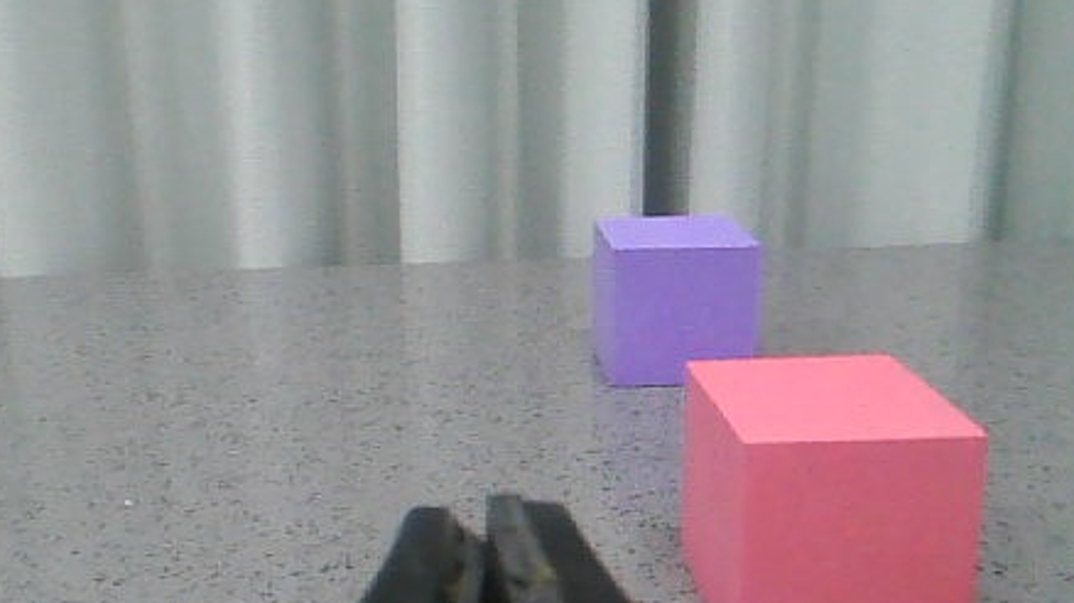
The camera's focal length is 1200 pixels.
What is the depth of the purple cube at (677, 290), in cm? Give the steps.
Physical span ≈ 7.5 cm
Edge pixels: (677, 216), (677, 383)
Apparent span = 383 − 216 = 167 px
Depth = focal length × physical span ÷ apparent span = 1200 × 7.5 ÷ 167 = 53.9 cm
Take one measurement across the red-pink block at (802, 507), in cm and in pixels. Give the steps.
Physical span ≈ 8.0 cm
Edge pixels: (685, 507), (982, 507)
Apparent span = 982 − 685 = 297 px
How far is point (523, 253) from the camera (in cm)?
74.9
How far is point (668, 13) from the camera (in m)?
0.711
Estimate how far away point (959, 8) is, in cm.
70.4
